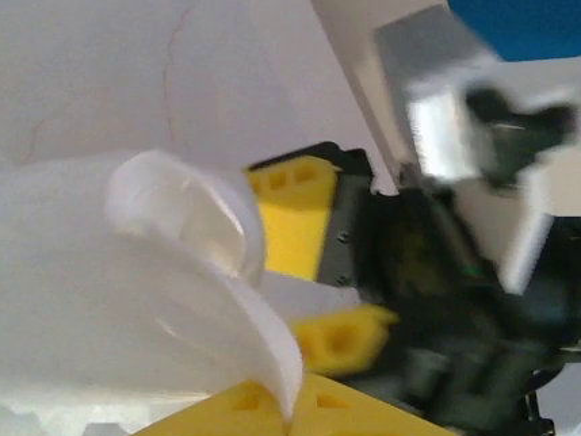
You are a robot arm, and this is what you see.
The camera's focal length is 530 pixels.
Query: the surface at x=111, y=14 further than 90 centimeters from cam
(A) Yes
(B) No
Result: B
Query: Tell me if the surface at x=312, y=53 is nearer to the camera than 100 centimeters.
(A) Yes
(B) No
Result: A
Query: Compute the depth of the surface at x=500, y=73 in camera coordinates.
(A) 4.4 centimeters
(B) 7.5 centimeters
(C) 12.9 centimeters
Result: C
